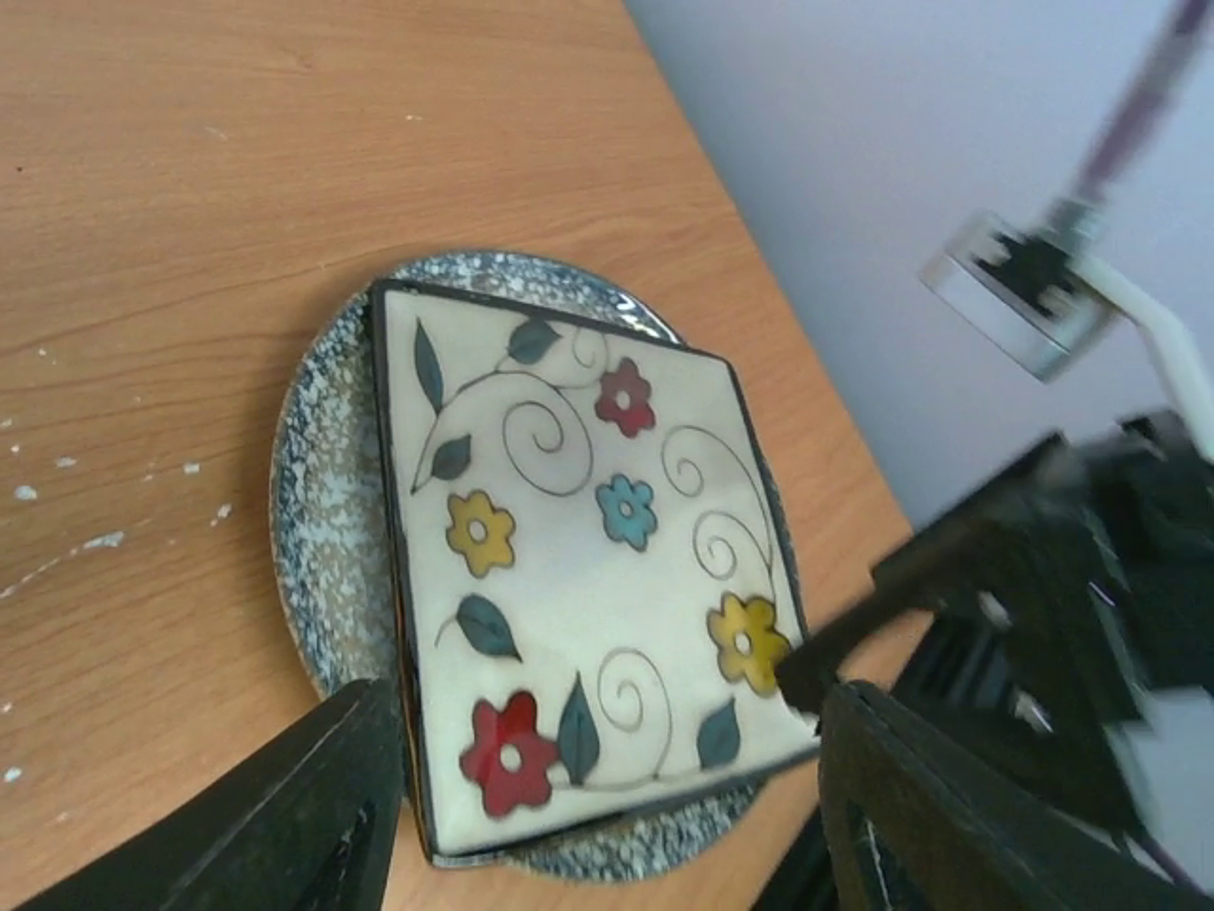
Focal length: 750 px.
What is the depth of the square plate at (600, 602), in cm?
31.5
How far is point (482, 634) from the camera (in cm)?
26.6
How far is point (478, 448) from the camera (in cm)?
29.8
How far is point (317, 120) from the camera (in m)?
0.333
